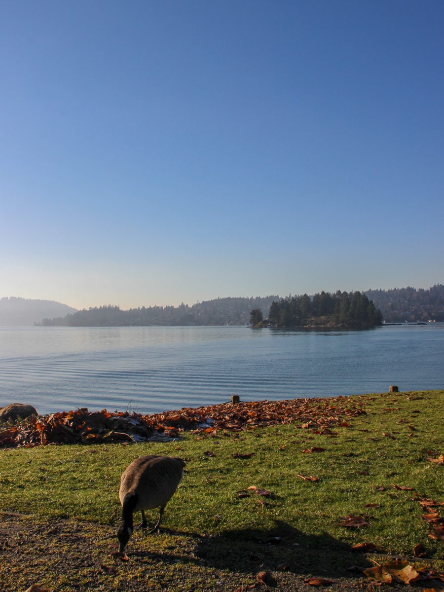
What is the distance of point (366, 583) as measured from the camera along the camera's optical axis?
4102mm

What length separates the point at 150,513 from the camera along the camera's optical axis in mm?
5984

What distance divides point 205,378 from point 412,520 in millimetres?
34916

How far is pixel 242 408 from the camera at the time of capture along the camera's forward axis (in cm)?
1655

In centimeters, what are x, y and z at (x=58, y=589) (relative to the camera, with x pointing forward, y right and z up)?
(397, -154, -276)

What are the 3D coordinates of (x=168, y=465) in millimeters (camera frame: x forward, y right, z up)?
(5512, -698, -2211)

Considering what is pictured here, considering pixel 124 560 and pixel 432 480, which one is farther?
pixel 432 480

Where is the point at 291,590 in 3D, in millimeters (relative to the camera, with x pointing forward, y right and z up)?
(3986, 659, -2782)

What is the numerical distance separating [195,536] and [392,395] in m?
15.5

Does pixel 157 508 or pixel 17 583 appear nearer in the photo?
pixel 17 583

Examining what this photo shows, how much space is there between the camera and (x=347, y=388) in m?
32.5

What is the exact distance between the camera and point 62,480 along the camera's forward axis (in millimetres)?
7102

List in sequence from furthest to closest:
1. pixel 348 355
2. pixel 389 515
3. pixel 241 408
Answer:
pixel 348 355 > pixel 241 408 > pixel 389 515

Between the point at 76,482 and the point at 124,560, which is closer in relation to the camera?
the point at 124,560

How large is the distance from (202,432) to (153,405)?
16080mm

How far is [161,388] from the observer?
33844 mm

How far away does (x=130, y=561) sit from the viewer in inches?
177

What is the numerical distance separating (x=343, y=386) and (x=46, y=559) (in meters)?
31.7

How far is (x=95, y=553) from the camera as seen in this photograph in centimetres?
463

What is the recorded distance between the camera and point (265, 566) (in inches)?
175

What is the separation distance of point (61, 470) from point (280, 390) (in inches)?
992

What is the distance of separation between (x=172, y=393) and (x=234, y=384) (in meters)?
6.51

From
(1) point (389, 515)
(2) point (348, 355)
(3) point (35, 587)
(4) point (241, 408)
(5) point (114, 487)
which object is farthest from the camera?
(2) point (348, 355)
